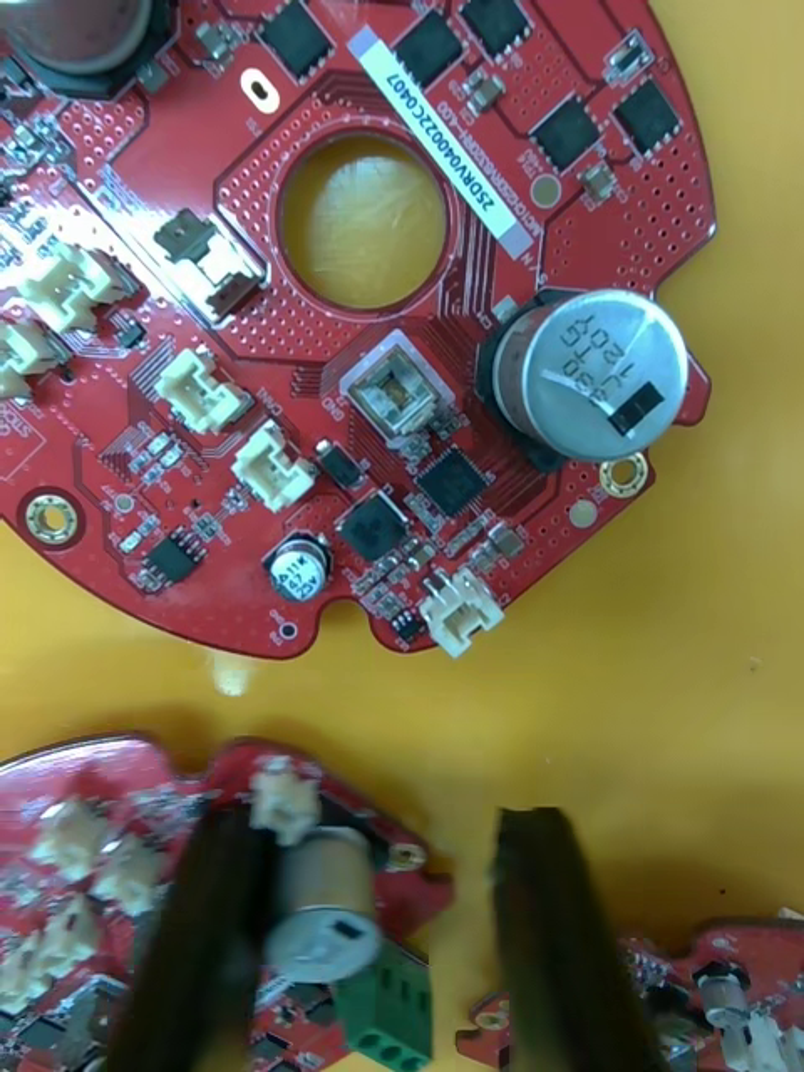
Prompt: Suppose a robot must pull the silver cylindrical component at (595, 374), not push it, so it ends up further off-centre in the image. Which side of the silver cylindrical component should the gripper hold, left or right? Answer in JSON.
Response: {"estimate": "right"}

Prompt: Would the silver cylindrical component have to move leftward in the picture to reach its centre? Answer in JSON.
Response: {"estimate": "yes"}

